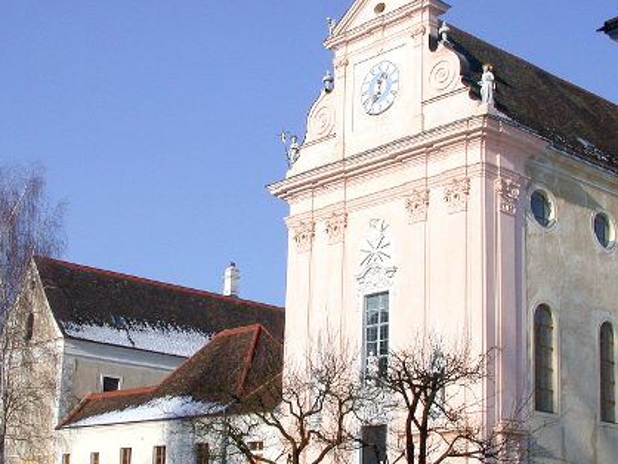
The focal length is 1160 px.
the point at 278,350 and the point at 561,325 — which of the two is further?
the point at 278,350

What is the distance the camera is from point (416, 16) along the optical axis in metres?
35.2

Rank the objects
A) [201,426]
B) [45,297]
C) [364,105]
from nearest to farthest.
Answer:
[201,426] < [364,105] < [45,297]

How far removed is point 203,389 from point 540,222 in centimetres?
1373

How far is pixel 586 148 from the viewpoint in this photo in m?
35.5

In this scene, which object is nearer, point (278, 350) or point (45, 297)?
point (278, 350)

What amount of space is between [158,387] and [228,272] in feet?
65.8

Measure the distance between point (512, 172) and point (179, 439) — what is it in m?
15.0

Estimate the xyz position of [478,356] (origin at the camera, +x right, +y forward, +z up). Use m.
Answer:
(4.52, 31.10, -3.34)

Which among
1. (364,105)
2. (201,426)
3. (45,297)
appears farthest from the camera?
(45,297)

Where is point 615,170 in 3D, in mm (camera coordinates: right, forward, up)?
(9346, 35682, 1866)

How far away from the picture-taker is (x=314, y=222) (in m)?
37.4

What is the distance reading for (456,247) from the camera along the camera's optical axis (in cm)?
3260

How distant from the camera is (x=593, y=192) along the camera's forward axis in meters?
35.3

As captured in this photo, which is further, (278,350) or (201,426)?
(278,350)

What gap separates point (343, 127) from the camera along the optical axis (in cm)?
3700

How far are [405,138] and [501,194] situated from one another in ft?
11.0

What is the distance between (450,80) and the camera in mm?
33889

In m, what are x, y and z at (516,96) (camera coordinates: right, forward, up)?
(6.25, 35.29, 4.07)

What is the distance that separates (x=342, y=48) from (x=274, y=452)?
13110 mm

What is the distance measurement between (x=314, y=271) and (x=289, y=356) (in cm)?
284

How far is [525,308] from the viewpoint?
32.5 m

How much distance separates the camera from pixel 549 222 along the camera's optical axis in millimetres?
34101
